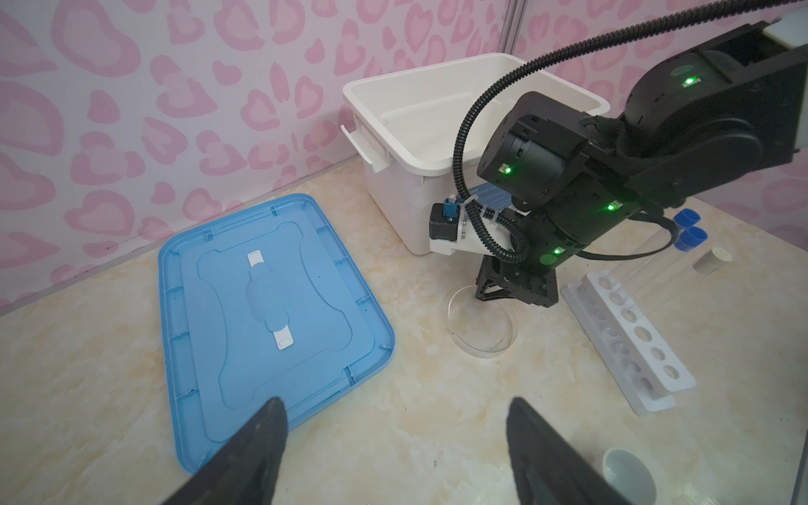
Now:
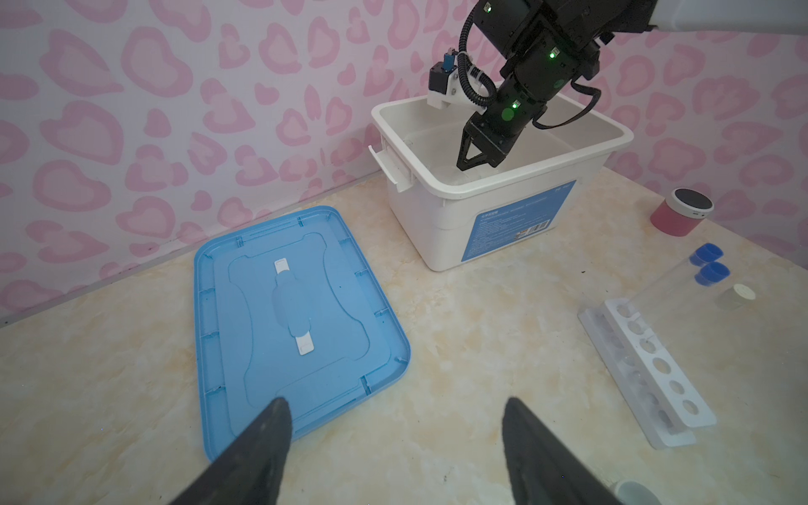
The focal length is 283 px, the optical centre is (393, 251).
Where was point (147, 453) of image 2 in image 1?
[114, 467]
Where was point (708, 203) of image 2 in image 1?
hidden
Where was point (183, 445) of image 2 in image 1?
[154, 455]
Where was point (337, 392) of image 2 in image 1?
[320, 385]
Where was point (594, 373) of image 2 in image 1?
[578, 346]
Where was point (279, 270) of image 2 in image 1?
[253, 263]
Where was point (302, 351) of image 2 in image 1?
[281, 346]
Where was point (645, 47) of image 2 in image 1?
[617, 21]
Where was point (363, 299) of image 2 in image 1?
[344, 288]
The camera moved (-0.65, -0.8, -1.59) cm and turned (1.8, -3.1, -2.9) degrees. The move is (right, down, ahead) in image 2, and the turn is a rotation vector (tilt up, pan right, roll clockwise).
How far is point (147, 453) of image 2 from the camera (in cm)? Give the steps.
In image 1: (114, 467)
Lens distortion: small, but non-square pixels can throw off triangulation
Depth by eye ≈ 30.3 cm
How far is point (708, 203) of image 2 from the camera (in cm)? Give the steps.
In image 1: hidden, so can't triangulate
Depth by eye ≈ 48.4 cm
